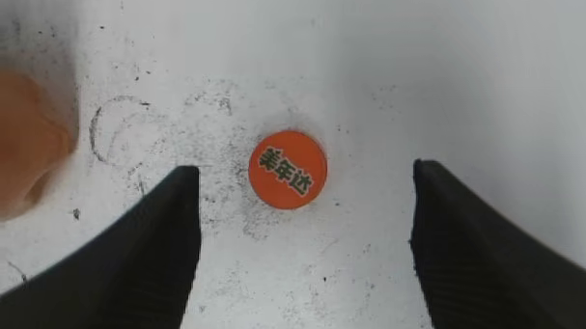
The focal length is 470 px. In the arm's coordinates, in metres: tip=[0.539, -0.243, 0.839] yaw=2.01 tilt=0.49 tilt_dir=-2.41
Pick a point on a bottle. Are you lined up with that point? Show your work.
Bottle: at (29, 144)
Spot straight below the gripper: (326, 177)
Offset right in the picture ≈ -0.103 m
Offset up in the picture ≈ 0.013 m
Picture right, in the arm's axes = (cos(yaw), sin(yaw)) = (cos(2.01), sin(2.01)) = (-0.425, 0.905)
Picture up, in the arm's axes = (-sin(yaw), cos(yaw)) = (-0.905, -0.425)
Move = offset right · picture right + offset up · picture up = -0.103 · (-0.425, 0.905) + 0.013 · (-0.905, -0.425) = (0.032, -0.099) m
New position = tip + move = (0.539, -0.243) + (0.032, -0.099) = (0.571, -0.342) m
Distance to move = √(0.032² + (-0.099)²) = 0.104 m
Lined up (within 0.02 m)? 0.104 ≥ 0.02, so no
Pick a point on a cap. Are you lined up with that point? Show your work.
Cap: at (288, 169)
Spot straight below the gripper: (326, 177)
Offset right in the picture ≈ -0.014 m
Offset up in the picture ≈ 0.003 m
Picture right, in the arm's axes = (cos(yaw), sin(yaw)) = (cos(2.01), sin(2.01)) = (-0.425, 0.905)
Picture up, in the arm's axes = (-sin(yaw), cos(yaw)) = (-0.905, -0.425)
Move = offset right · picture right + offset up · picture up = -0.014 · (-0.425, 0.905) + 0.003 · (-0.905, -0.425) = (0.003, -0.014) m
New position = tip + move = (0.539, -0.243) + (0.003, -0.014) = (0.542, -0.257) m
Distance to move = √(0.003² + (-0.014)²) = 0.014 m
Lined up (within 0.02 m)? 0.014 < 0.02, so yes
